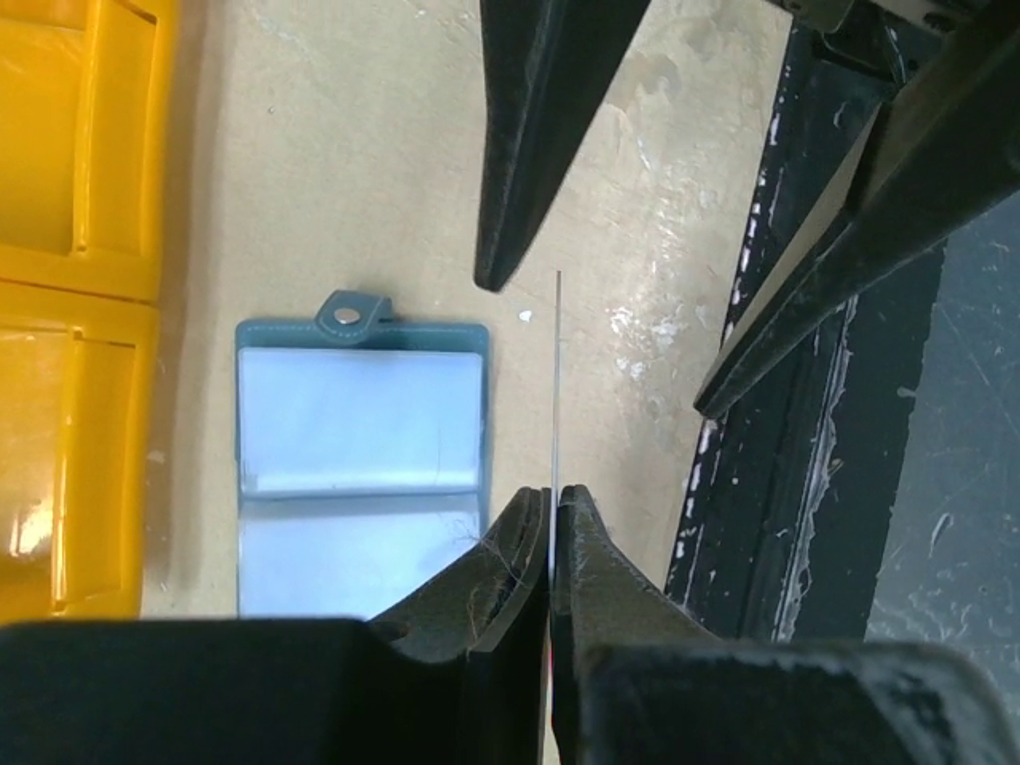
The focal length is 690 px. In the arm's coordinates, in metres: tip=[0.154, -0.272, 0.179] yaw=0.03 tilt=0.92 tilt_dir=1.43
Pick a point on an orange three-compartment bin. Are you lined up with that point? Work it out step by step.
Orange three-compartment bin: pixel (31, 282)
Where the gripper would land if lowered vertically: (492, 468)
Gap right in the picture ~ -0.152 m
Gap up in the picture ~ 0.063 m
Picture right, in the arm's axes = (cos(yaw), sin(yaw)) = (cos(0.03), sin(0.03)) = (1.000, 0.030)
Picture up, in the arm's axes = (-sin(yaw), cos(yaw)) = (-0.030, 1.000)
Move = gap right * picture right + gap up * picture up = -0.152 * (1.000, 0.030) + 0.063 * (-0.030, 1.000) = (-0.154, 0.058) m
New position = tip + move = (0.154, -0.272) + (-0.154, 0.058) = (0.000, -0.214) m
Length of the move = sqrt((-0.154)**2 + 0.058**2) = 0.165 m
Lined up (within 0.02 m)? 0.165 >= 0.02, so no
